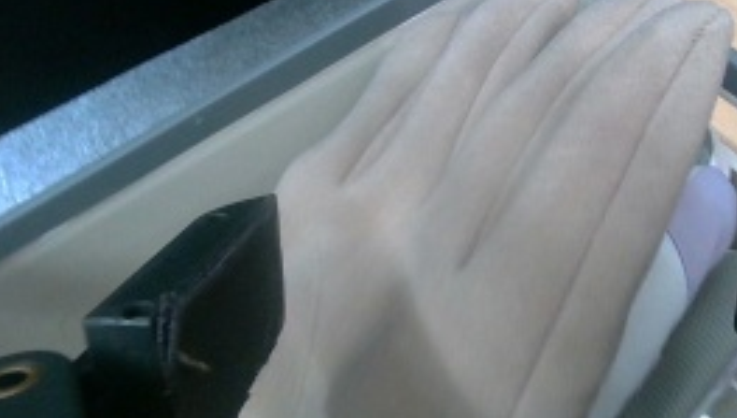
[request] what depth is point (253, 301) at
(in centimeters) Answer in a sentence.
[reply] It's 8.8 centimetres away.
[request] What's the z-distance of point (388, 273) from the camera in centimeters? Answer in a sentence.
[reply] It's about 14.8 centimetres away.
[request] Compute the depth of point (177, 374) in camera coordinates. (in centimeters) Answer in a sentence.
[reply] I'd say 6.9 centimetres.
